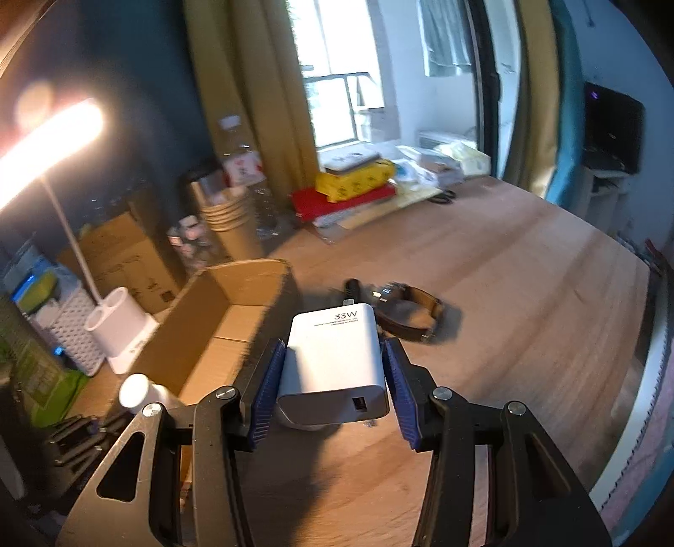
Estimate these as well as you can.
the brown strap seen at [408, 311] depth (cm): 27.3
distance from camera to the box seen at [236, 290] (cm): 30.9
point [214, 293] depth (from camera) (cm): 30.3
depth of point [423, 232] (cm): 37.8
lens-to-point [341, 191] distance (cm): 41.8
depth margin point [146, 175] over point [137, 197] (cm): 4.5
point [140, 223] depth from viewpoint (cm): 27.3
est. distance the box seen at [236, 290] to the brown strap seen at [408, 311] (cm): 20.7
